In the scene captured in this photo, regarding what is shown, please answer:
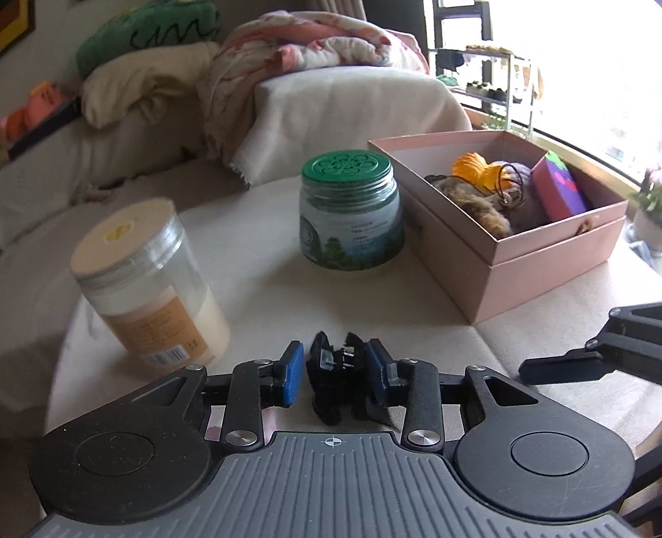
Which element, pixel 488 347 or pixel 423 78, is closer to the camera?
pixel 488 347

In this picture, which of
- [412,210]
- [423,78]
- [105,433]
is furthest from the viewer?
[423,78]

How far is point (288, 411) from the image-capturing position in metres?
0.164

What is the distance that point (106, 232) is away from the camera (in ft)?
0.476

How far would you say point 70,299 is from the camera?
392 millimetres

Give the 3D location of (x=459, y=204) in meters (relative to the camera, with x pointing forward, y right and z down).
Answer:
(0.241, 0.105, -0.059)

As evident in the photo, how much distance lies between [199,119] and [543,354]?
946 mm

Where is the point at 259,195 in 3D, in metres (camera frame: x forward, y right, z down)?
(0.368, -0.090, -0.099)

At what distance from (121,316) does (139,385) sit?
7.8 centimetres

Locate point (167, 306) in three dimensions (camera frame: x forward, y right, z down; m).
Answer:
(0.148, -0.087, 0.017)

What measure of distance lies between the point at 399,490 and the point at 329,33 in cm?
62.2

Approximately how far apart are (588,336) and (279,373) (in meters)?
0.220

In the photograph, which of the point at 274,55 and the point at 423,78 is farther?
the point at 274,55

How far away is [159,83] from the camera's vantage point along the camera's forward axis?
0.640 metres

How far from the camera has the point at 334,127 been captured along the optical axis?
1.156 ft

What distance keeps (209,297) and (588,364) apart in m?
0.224

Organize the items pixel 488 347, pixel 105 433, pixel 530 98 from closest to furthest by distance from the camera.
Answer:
pixel 105 433
pixel 488 347
pixel 530 98

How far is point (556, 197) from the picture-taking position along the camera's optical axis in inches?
8.70

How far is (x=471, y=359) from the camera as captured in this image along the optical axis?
0.178 metres

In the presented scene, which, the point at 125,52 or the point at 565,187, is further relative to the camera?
the point at 125,52

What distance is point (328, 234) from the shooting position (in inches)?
8.45

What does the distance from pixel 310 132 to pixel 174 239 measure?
0.260m

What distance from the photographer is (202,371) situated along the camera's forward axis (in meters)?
0.090
